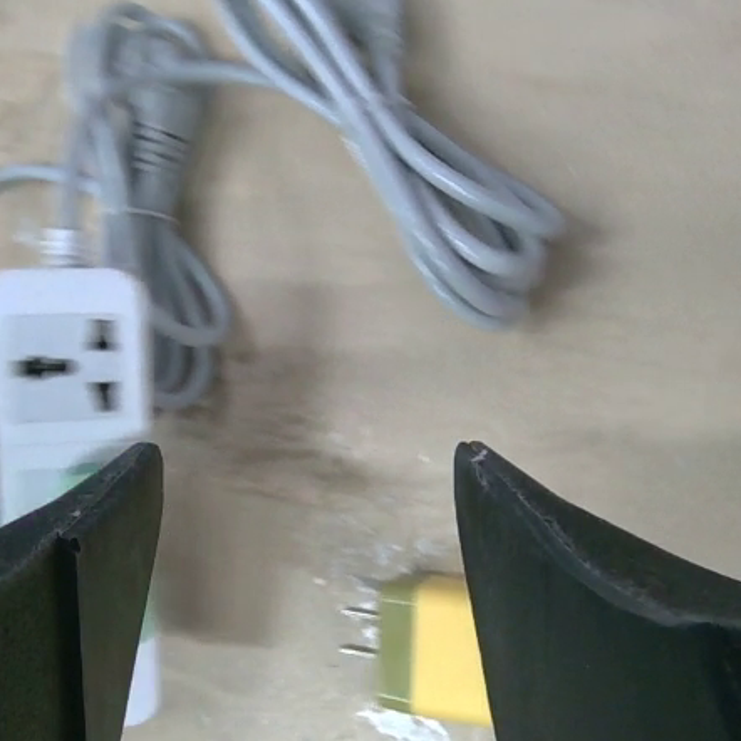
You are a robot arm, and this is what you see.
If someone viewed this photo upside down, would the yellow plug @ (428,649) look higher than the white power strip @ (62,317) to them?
Yes
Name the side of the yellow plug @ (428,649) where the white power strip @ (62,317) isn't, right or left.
Right
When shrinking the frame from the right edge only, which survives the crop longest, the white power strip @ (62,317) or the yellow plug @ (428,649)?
The white power strip
